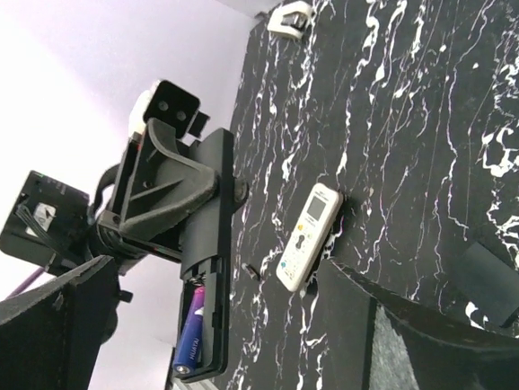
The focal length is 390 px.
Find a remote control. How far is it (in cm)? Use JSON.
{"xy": [325, 199], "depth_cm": 45.0}
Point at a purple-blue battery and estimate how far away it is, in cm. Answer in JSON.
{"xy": [188, 346], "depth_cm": 17.4}
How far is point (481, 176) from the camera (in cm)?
31.2
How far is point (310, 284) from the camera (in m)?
0.47
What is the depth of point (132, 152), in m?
0.30
